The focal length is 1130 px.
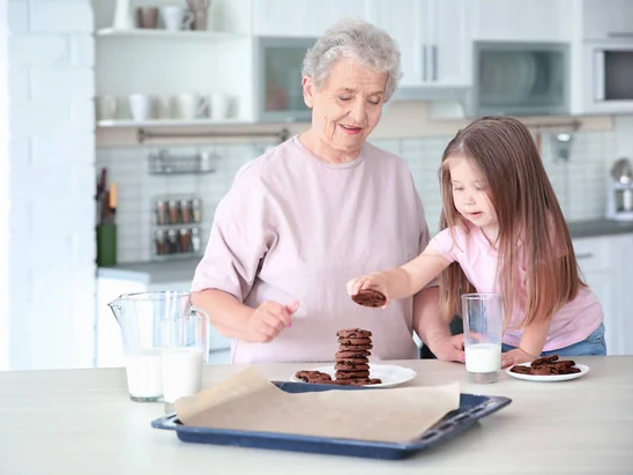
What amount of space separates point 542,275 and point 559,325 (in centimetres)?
25

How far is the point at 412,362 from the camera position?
90.3 inches

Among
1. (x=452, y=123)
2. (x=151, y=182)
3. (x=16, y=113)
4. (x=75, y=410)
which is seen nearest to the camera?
(x=75, y=410)

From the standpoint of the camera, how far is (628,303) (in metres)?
5.61

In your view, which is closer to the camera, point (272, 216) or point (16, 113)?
point (272, 216)

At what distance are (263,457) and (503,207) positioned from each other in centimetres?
94

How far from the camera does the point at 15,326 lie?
13.3ft

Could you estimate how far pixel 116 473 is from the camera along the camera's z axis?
4.97 feet

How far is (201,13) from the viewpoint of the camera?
457 centimetres

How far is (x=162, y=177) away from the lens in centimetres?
475

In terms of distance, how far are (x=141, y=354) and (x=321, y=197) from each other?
0.79m

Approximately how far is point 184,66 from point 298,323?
2.47 meters

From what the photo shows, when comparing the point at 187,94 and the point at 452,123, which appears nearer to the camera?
the point at 187,94

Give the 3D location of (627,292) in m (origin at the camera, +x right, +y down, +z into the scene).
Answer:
(1.53, 0.27, 5.59)

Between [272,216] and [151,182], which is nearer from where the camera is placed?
[272,216]

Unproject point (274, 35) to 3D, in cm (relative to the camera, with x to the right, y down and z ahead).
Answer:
(-17, -83, 464)

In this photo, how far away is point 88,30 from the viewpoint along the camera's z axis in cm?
414

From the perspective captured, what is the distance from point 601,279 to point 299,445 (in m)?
4.11

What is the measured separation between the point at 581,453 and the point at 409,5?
371 centimetres

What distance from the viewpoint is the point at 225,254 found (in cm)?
250

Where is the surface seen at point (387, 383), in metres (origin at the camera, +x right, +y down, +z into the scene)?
(0.13, 0.26, 2.01)

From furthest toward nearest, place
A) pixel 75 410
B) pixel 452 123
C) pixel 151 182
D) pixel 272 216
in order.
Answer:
pixel 452 123 → pixel 151 182 → pixel 272 216 → pixel 75 410

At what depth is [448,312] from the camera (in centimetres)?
248
